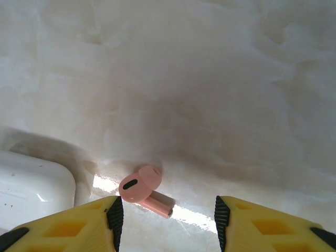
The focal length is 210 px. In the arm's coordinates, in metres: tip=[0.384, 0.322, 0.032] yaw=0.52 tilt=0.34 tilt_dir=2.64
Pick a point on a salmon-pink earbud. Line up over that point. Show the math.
Salmon-pink earbud: at (143, 189)
Where the gripper would land: (175, 187)
Offset right in the picture ≈ -0.016 m
Offset up in the picture ≈ 0.001 m
Picture right, in the arm's axes = (cos(yaw), sin(yaw)) = (cos(0.52), sin(0.52)) = (0.868, 0.497)
Picture up, in the arm's axes = (-sin(yaw), cos(yaw)) = (-0.497, 0.868)
Move = offset right · picture right + offset up · picture up = -0.016 · (0.868, 0.497) + 0.001 · (-0.497, 0.868) = (-0.014, -0.007) m
Goal = tip + move = (0.384, 0.322) + (-0.014, -0.007) = (0.370, 0.315) m
Length of the move = √((-0.014)² + (-0.007)²) = 0.016 m
Lined up before moving (within 0.02 m)? 0.016 < 0.02, so yes
